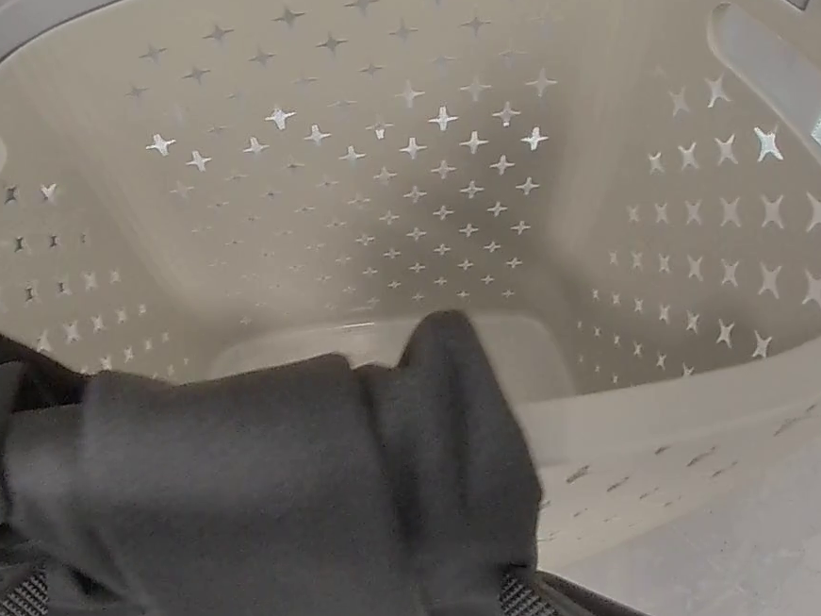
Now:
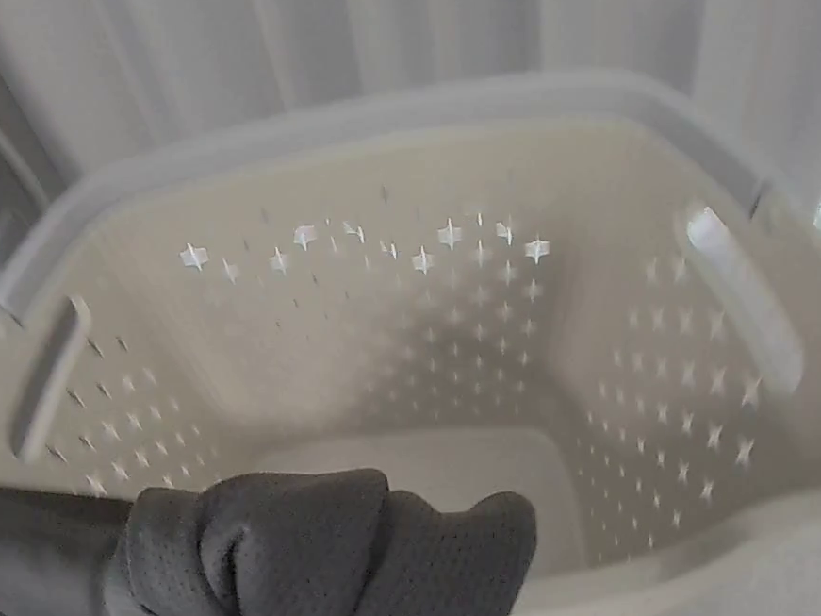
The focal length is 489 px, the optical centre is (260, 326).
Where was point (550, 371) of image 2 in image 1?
[550, 244]
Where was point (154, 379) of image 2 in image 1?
[90, 244]
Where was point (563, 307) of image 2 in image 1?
[568, 162]
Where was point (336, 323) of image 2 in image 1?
[305, 177]
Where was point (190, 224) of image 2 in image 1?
[129, 49]
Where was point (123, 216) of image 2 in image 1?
[48, 40]
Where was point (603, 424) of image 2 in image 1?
[613, 300]
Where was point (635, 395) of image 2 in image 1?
[658, 254]
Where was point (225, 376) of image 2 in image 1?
[178, 250]
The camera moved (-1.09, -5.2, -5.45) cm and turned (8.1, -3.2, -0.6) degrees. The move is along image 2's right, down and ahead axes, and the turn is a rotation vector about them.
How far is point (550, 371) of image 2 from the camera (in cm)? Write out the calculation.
Same point in image 1: (550, 244)
Lens distortion: too large to triangulate
Depth by eye ≈ 38.6 cm
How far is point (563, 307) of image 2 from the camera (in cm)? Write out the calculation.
Same point in image 1: (568, 162)
Lens distortion: too large to triangulate
Depth by eye ≈ 33.4 cm
